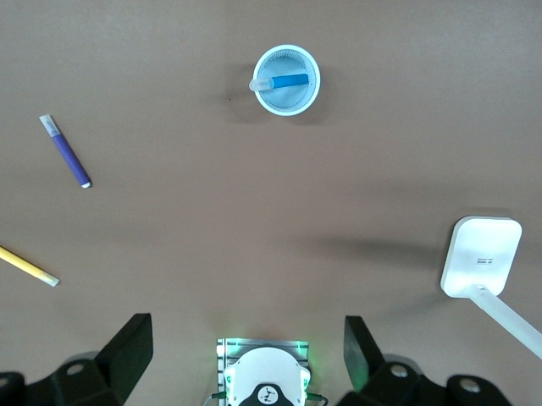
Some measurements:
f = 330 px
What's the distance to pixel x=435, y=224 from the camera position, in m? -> 0.607 m
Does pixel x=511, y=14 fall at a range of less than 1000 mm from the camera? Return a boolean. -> true
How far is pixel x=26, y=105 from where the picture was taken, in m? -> 0.541 m
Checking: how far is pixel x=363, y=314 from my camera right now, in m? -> 0.671 m
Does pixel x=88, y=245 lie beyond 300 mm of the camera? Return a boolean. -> true
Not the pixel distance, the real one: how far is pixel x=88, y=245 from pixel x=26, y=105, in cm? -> 26.5 cm
